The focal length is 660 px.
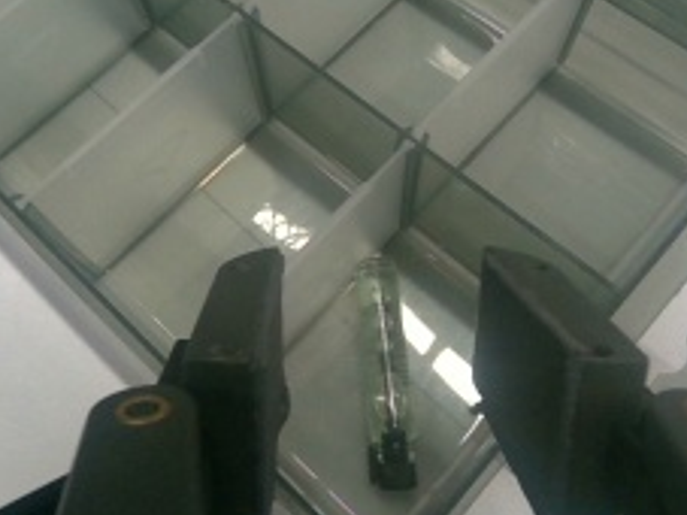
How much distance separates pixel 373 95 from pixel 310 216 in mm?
39

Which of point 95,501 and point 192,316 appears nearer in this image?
point 95,501

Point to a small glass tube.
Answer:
[376, 368]

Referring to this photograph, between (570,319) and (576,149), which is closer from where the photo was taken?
(570,319)

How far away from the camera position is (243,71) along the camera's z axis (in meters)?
0.15

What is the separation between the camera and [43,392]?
0.15 m

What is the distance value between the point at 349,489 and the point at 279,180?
7.8 cm

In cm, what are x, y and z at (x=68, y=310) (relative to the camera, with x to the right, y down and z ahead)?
(-6.9, 1.3, 16.2)

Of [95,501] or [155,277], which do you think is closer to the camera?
[95,501]

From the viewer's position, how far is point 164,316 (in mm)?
159

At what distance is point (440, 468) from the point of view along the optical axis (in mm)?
145

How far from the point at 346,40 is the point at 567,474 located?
140mm

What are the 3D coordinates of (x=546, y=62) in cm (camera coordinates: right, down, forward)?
(5.1, -4.9, 16.8)

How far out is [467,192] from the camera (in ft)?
0.42

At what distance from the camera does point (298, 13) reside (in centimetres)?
15.6

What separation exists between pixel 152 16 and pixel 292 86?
61 mm

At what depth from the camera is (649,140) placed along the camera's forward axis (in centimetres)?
17.2

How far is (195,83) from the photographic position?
0.14 metres
